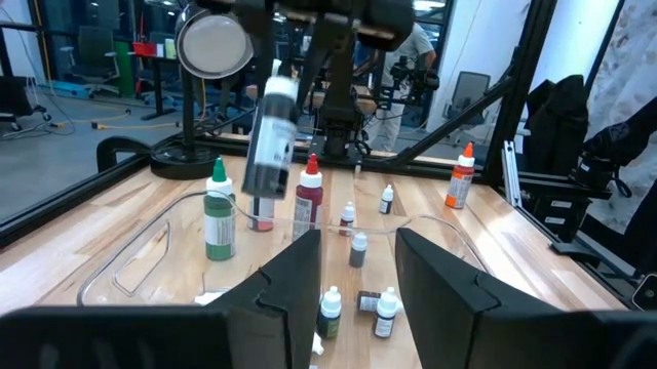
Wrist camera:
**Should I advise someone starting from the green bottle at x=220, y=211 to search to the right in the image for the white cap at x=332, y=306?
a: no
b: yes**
b

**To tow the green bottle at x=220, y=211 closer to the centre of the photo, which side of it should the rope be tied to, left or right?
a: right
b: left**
a

